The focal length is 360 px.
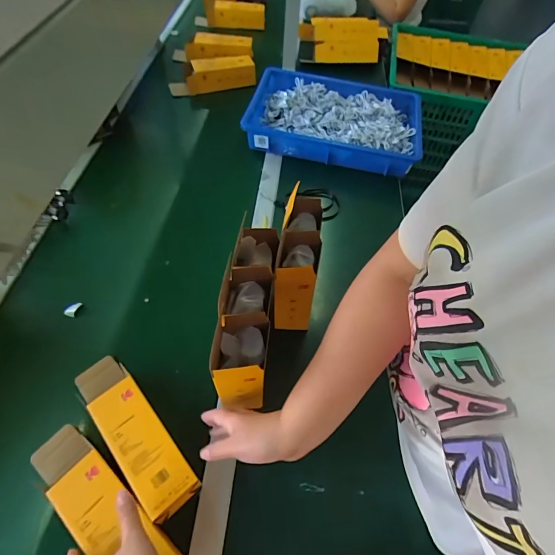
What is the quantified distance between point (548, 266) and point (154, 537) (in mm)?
492

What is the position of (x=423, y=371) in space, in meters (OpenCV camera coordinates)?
(0.108, 0.069, 0.262)

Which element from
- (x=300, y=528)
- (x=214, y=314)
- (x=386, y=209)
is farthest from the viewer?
(x=386, y=209)

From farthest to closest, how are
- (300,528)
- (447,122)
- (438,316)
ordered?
(447,122) > (300,528) > (438,316)

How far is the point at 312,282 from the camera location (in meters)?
0.51

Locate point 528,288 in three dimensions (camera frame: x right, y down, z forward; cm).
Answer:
(13.8, 0.6, 18.8)

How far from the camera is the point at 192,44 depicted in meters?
1.04

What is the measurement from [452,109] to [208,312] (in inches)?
37.42

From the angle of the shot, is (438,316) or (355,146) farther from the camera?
(355,146)

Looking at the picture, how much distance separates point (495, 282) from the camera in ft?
0.65

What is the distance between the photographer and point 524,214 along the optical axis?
18.6 centimetres

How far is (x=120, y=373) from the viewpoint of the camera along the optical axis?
2.000 feet

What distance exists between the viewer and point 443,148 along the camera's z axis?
1156 mm

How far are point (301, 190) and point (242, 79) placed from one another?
46.7 centimetres

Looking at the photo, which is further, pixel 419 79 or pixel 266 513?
pixel 419 79

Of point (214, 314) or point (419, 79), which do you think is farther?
point (419, 79)

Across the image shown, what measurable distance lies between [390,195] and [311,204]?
0.38 meters

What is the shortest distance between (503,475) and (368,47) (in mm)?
1282

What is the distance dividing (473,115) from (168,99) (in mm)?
916

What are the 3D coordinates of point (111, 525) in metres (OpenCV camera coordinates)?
(-0.191, 0.285, 0.443)

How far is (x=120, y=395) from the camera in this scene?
520 mm

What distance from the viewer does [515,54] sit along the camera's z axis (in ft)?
3.97

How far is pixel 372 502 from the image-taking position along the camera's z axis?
510 millimetres
